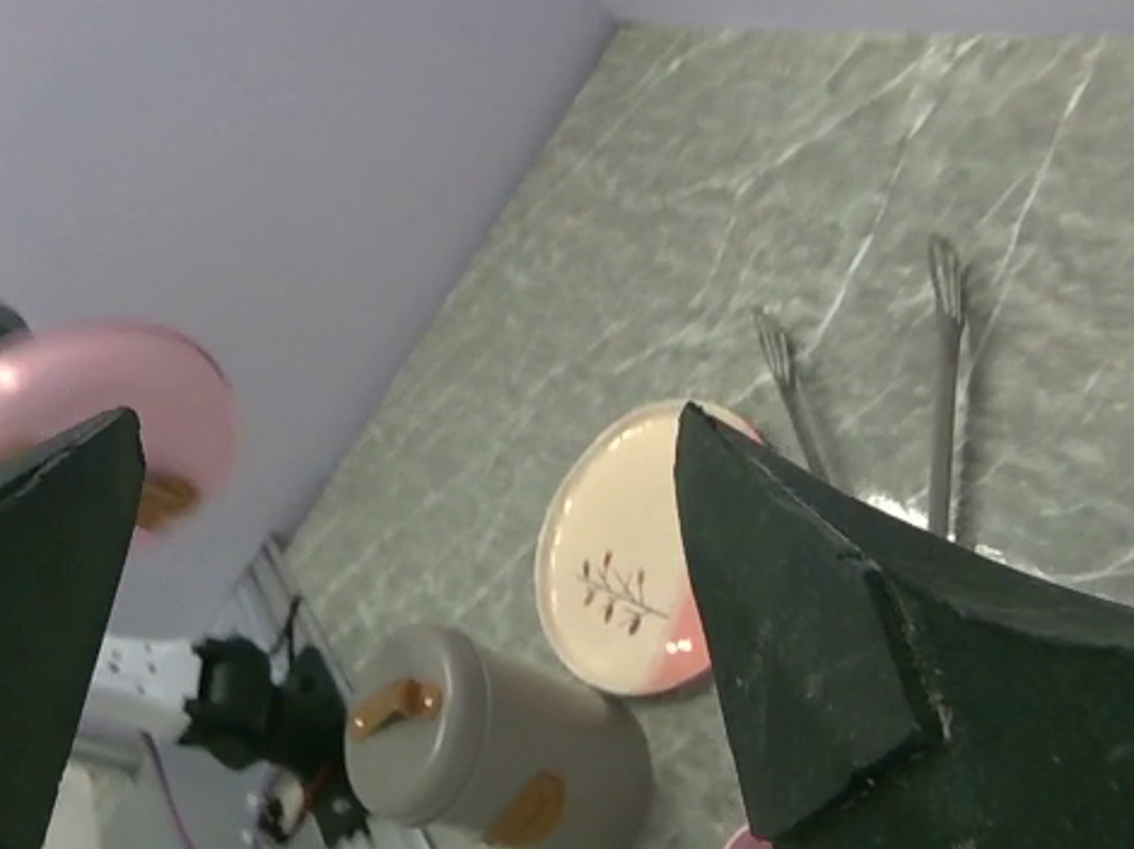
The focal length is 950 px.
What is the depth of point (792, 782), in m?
0.10
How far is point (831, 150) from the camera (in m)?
0.72
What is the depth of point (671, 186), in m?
0.85
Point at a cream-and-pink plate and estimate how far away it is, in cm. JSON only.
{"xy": [616, 601], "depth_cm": 66.1}
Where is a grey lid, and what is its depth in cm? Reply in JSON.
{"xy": [411, 765], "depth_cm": 51.0}
